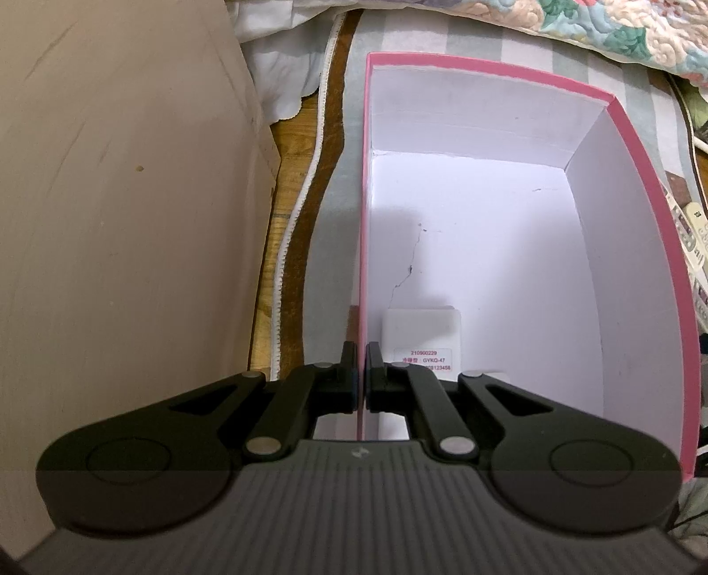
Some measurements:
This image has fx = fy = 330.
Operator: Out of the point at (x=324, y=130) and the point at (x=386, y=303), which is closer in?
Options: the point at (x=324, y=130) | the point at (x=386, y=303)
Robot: the point at (x=386, y=303)
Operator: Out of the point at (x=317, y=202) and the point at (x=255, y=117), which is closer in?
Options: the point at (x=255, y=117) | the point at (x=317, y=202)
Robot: the point at (x=255, y=117)
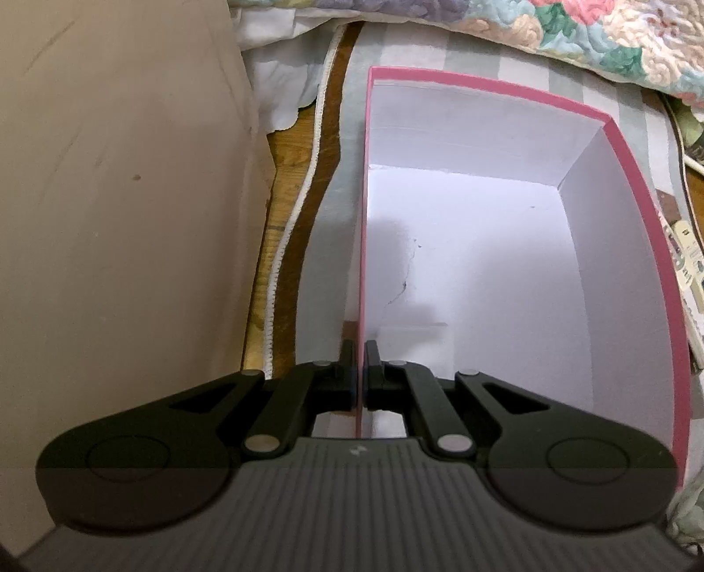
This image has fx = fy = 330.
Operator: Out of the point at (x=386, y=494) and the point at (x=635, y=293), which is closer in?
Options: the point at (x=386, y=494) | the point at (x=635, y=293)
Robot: the point at (x=386, y=494)
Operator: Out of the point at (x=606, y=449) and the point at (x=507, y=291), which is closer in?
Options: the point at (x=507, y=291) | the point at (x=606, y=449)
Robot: the point at (x=606, y=449)
